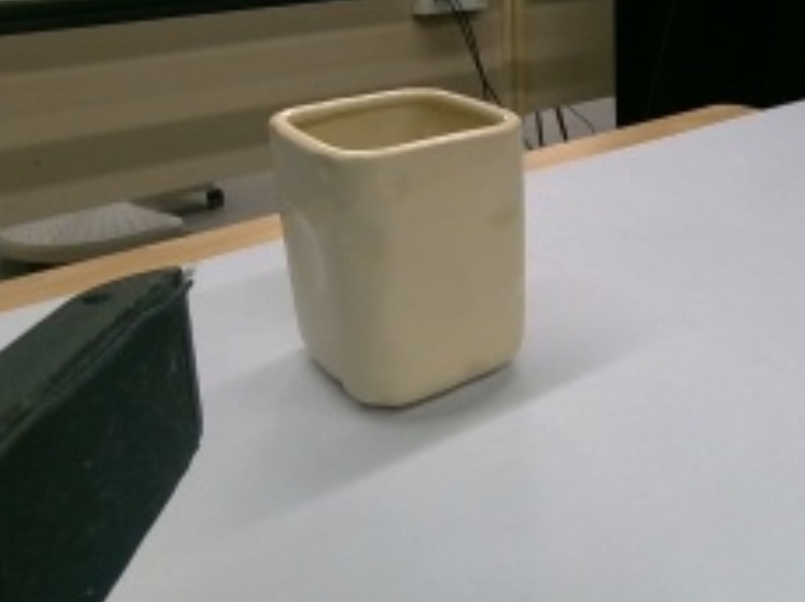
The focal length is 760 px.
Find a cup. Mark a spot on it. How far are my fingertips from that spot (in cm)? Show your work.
Where the fingertips would meet: at (542, 299), depth ≈ 11.4 cm
Cup: at (397, 159), depth ≈ 25.5 cm
Ahead = object depth - fingertip depth = 25.5 - 11.4 = 14.1 cm
Right of the fingertips ≈ -3.6 cm
Down from the fingertips ≈ -3.7 cm
Distance = √(ahead² + right² + down²) = √(14.1² + (-3.6)² + (-3.7)²) = 15.0 cm
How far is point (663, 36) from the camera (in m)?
1.582
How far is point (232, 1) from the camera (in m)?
1.098
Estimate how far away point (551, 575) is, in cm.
22.4
